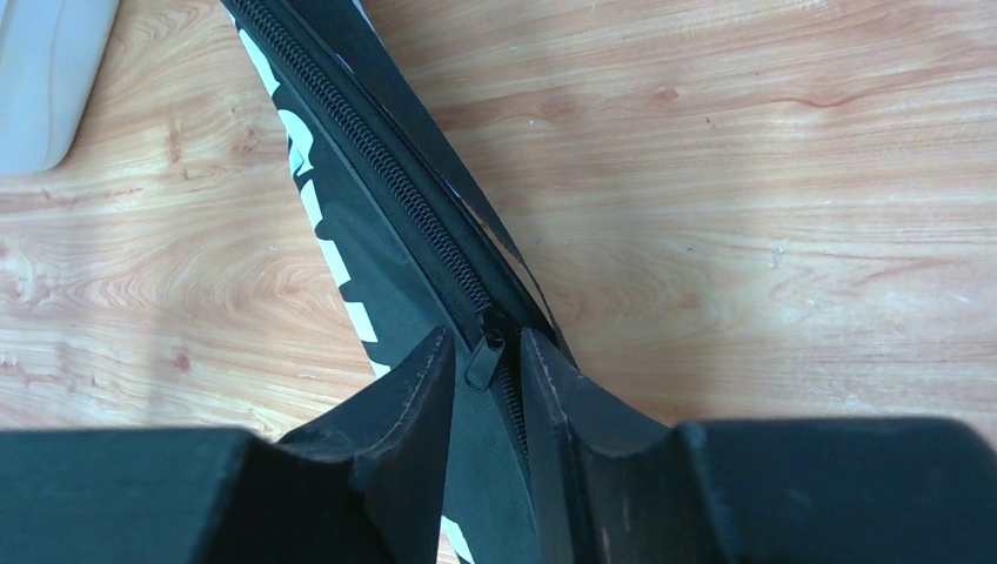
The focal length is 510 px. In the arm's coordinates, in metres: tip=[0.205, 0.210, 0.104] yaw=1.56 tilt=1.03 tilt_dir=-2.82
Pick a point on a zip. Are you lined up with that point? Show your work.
Zip: pixel (489, 363)
Spot straight below the gripper: (481, 339)
Gap right in the picture ≈ 0.002 m
Gap up in the picture ≈ -0.007 m
Picture right, in the arm's axes = (cos(yaw), sin(yaw)) = (cos(1.56), sin(1.56)) = (0.011, 1.000)
Picture up, in the arm's axes = (-sin(yaw), cos(yaw)) = (-1.000, 0.011)
Move = gap right × picture right + gap up × picture up = 0.002 × (0.011, 1.000) + (-0.007) × (-1.000, 0.011) = (0.007, 0.002) m
New position = tip + move = (0.205, 0.210) + (0.007, 0.002) = (0.212, 0.212) m
Distance to move = √(0.007² + 0.002²) = 0.007 m
Lined up (within 0.02 m)? 0.007 < 0.02, so yes
